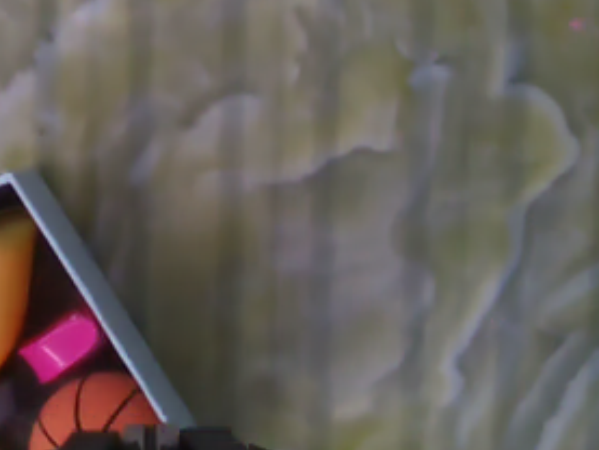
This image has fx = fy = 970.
From the lens, the surface at <524, 130> is about 0.430 m away.
From the lens, the surface at <40, 98> is about 0.400 m away.
From the lens, the surface at <282, 53> is about 0.412 m away.
From the lens, the surface at <517, 217> is about 0.433 m away.
From the lens, the surface at <556, 245> is about 0.437 m away.
From the lens, the surface at <541, 260> is about 0.437 m away.
The distance between the lens and the surface at <487, 351> is 0.437 m.
Measured point to point, the surface at <487, 351> and the surface at <524, 130> are 0.095 m apart.
